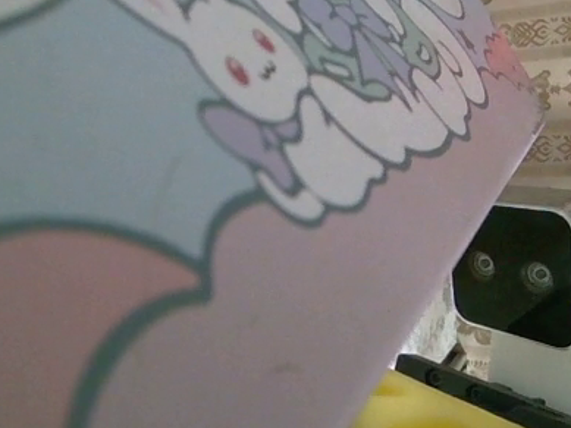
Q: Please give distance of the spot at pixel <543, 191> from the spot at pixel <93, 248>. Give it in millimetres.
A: 160 millimetres
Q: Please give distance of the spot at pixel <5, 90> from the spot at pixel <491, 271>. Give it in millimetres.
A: 161 millimetres
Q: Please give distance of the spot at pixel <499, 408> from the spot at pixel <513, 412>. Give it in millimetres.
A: 5 millimetres
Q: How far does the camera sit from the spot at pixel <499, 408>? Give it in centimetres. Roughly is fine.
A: 17 centimetres
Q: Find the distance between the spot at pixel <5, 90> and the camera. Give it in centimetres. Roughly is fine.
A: 4 centimetres
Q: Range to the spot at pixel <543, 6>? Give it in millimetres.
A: 668 millimetres
